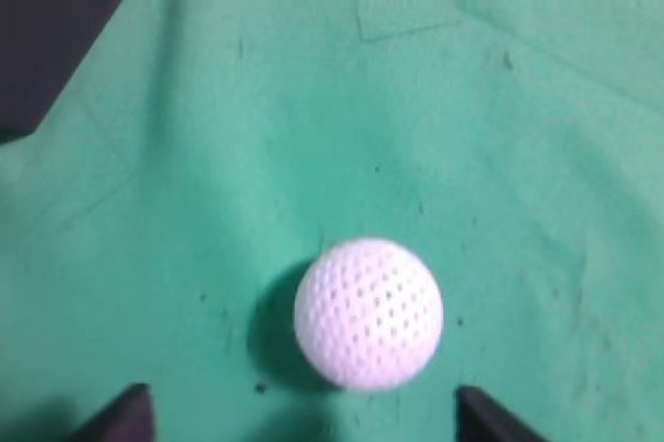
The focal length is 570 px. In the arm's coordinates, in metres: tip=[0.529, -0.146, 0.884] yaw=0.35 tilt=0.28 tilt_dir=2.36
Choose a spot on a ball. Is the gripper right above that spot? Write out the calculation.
Ball: pixel (368, 311)
Spot straight below the gripper: (310, 337)
Error right in the image ≈ 0.016 m
Error up in the image ≈ 0.008 m
Image right, in the arm's axes = (cos(yaw), sin(yaw)) = (cos(0.35), sin(0.35)) = (0.939, 0.343)
Image up, in the arm's axes = (-sin(yaw), cos(yaw)) = (-0.343, 0.939)
Move = error right × image right + error up × image up = 0.016 × (0.939, 0.343) + 0.008 × (-0.343, 0.939) = (0.012, 0.013) m
Goal = tip + move = (0.529, -0.146) + (0.012, 0.013) = (0.541, -0.133) m
Distance to move = √(0.012² + 0.013²) = 0.018 m
Lined up (within 0.02 m)? 0.018 < 0.02, so yes
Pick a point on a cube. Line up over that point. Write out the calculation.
Cube: pixel (9, 53)
Spot straight below the gripper: (310, 337)
Error right in the image ≈ -0.074 m
Error up in the image ≈ 0.072 m
Image right, in the arm's axes = (cos(yaw), sin(yaw)) = (cos(0.35), sin(0.35)) = (0.939, 0.343)
Image up, in the arm's axes = (-sin(yaw), cos(yaw)) = (-0.343, 0.939)
Move = error right × image right + error up × image up = -0.074 × (0.939, 0.343) + 0.072 × (-0.343, 0.939) = (-0.094, 0.042) m
Goal = tip + move = (0.529, -0.146) + (-0.094, 0.042) = (0.435, -0.104) m
Distance to move = √((-0.094)² + 0.042²) = 0.103 m
Lined up to begin with (within 0.02 m)? 0.103 ≥ 0.02, so no
